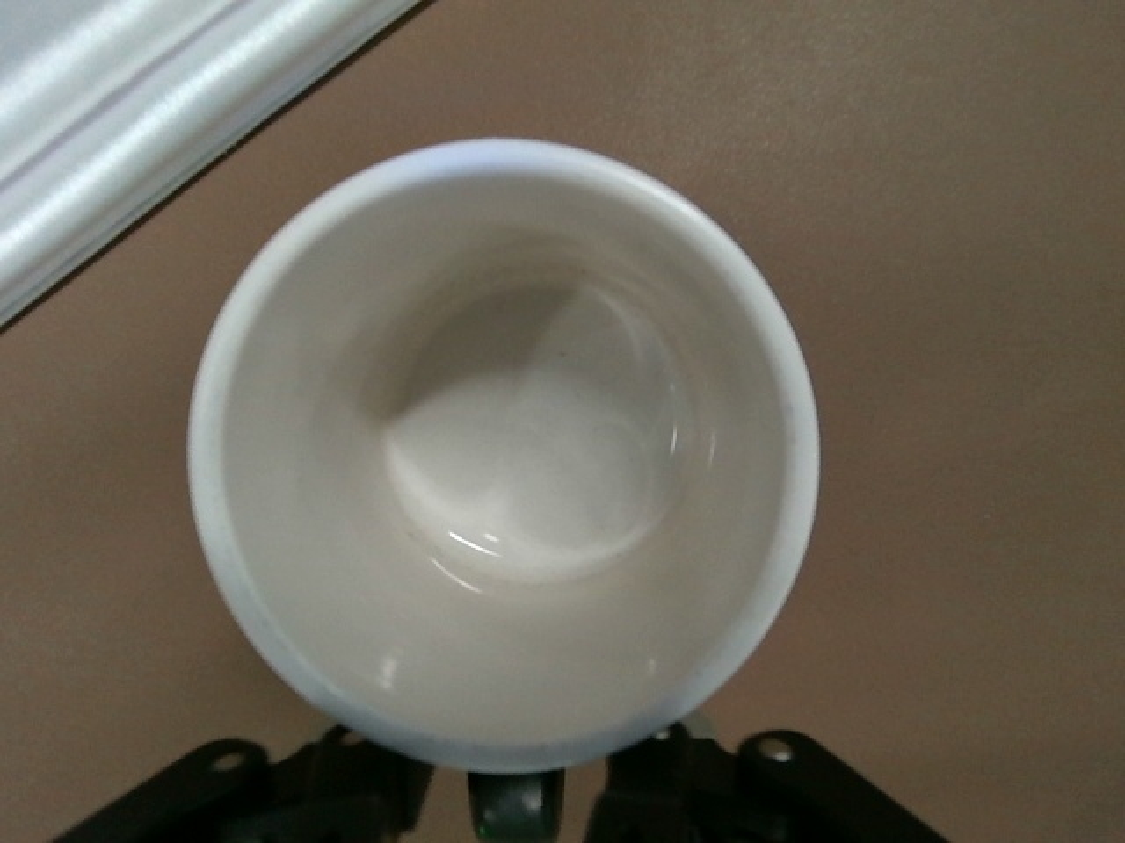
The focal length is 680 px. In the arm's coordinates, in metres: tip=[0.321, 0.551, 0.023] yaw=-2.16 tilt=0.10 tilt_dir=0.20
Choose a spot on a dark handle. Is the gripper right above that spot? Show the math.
Dark handle: at (521, 801)
Going straight down, the gripper lands at: (521, 671)
Offset right in the image ≈ 0.007 m
Offset up in the image ≈ 0.002 m
Image right, in the arm's axes = (cos(yaw), sin(yaw)) = (cos(-2.16), sin(-2.16)) = (-0.556, -0.831)
Image up, in the arm's axes = (-sin(yaw), cos(yaw)) = (0.831, -0.556)
Move = offset right × image right + offset up × image up = 0.007 × (-0.556, -0.831) + 0.002 × (0.831, -0.556) = (-0.002, -0.007) m
Goal = tip + move = (0.321, 0.551) + (-0.002, -0.007) = (0.319, 0.544) m
Distance to move = √((-0.002)² + (-0.007)²) = 0.007 m
Lined up (within 0.02 m)? 0.007 < 0.02, so yes
